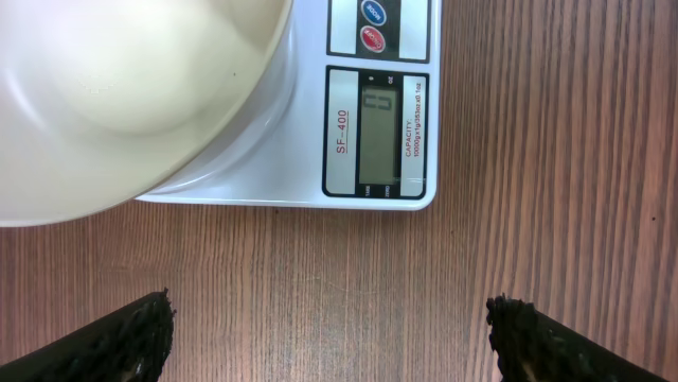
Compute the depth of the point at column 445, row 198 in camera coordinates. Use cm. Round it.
20 centimeters.

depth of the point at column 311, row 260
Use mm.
199 millimeters.

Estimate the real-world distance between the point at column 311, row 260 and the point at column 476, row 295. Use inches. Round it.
4 inches.

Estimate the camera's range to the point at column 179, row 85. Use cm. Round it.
16 centimeters.

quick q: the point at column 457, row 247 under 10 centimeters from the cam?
No.

